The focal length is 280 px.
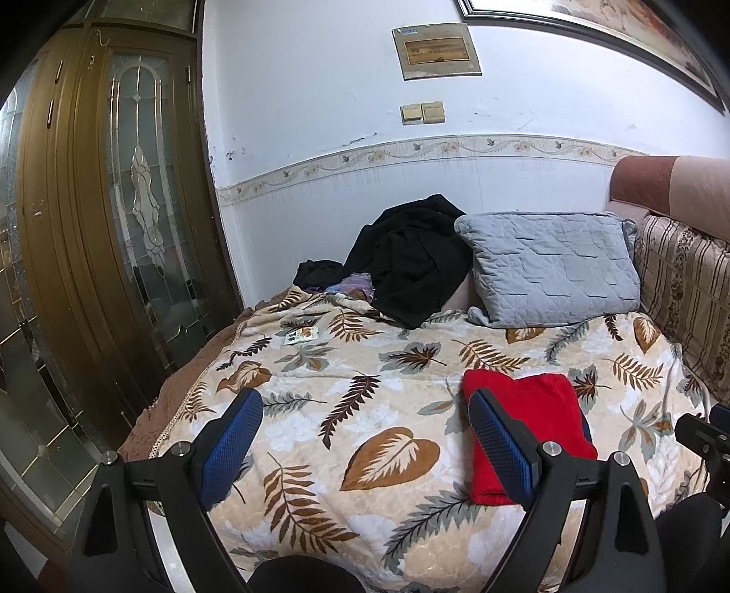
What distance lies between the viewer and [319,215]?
1.193 meters

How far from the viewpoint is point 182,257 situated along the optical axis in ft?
3.440

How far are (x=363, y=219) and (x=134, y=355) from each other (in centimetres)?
110.0

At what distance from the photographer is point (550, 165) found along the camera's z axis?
81.3 cm

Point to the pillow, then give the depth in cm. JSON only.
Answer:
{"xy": [552, 269], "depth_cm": 63.5}

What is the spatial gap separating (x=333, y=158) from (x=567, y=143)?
100.7 cm

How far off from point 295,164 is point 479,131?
81.0 cm

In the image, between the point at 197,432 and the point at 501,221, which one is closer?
the point at 197,432

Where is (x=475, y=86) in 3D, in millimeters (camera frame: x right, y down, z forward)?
(443, -901, 768)

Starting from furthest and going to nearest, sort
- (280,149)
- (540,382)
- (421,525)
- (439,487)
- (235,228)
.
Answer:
(235,228) > (280,149) > (540,382) > (439,487) > (421,525)

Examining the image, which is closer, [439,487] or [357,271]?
[439,487]

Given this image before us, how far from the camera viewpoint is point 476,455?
1.107 feet

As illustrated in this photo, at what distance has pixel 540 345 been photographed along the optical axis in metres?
0.591

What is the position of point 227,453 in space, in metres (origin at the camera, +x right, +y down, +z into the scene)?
(-0.046, 0.048, 0.078)

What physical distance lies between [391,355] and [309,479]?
1.223 ft

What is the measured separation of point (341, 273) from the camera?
1.122 m

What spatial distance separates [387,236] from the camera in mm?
939

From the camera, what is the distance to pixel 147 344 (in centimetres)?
87.0
